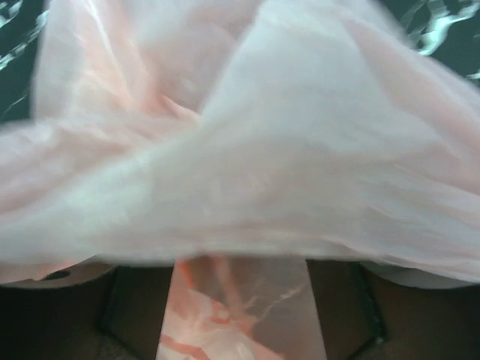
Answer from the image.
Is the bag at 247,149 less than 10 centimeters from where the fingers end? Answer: Yes
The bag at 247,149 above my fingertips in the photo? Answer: Yes
